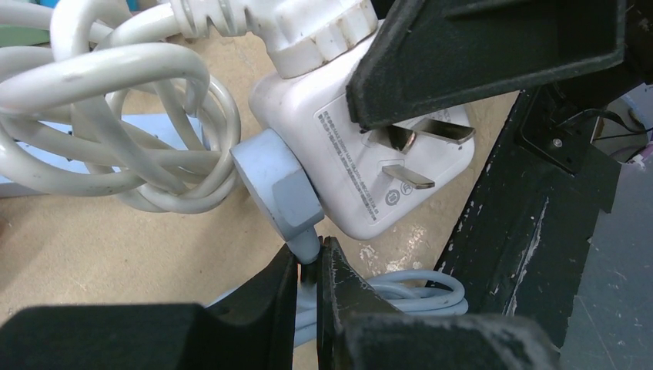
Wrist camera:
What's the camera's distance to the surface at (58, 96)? 0.068 metres.
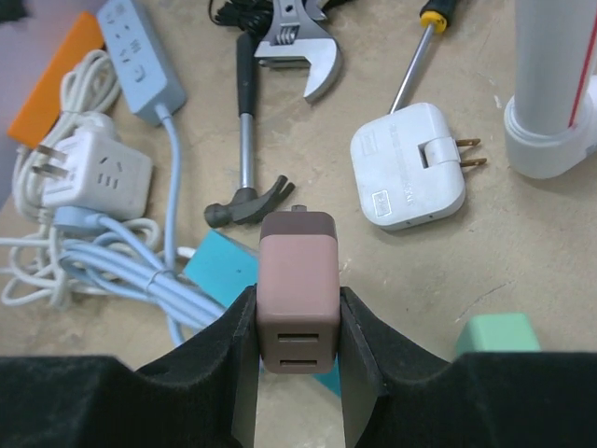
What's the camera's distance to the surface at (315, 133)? 0.285 metres.
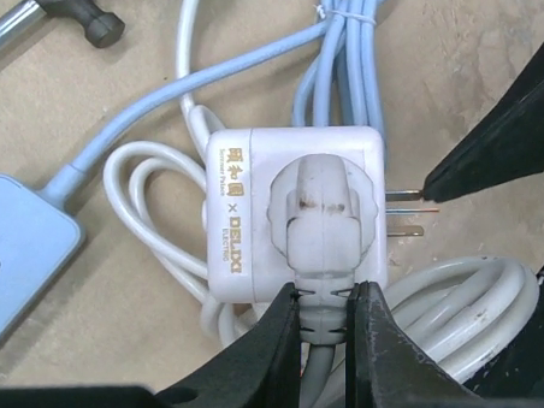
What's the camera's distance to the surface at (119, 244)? 0.262 metres.
